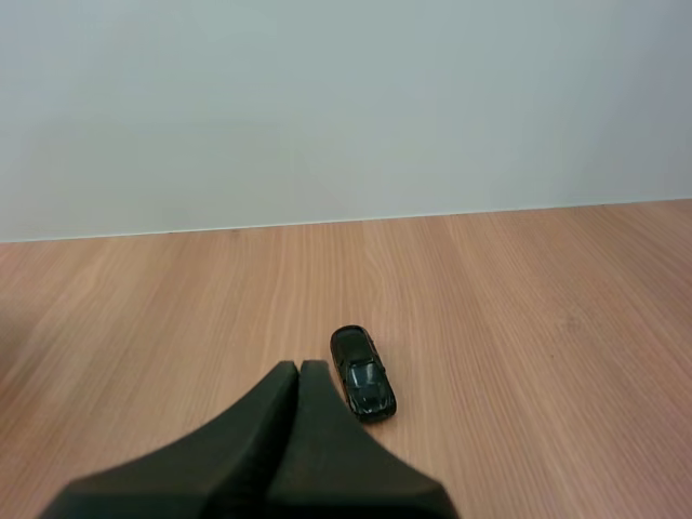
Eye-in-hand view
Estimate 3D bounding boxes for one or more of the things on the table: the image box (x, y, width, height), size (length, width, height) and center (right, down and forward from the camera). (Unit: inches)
black toy car: [330, 325, 67, 97], [2.5, 1.1, 0.8], [0.4, 2.9, 10.3] in

